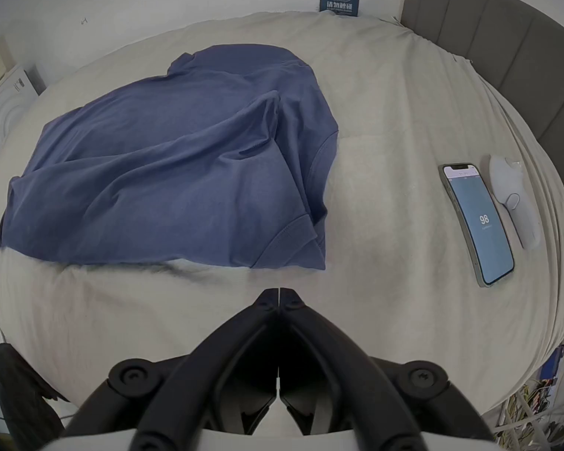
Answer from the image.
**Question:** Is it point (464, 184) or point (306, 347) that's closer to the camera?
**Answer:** Point (306, 347).

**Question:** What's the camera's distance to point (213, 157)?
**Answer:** 19.3 centimetres.

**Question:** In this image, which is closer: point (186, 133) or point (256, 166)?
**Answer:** Point (256, 166).

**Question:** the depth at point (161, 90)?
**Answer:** 25.4 centimetres.

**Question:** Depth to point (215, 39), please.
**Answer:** 36.8 centimetres.

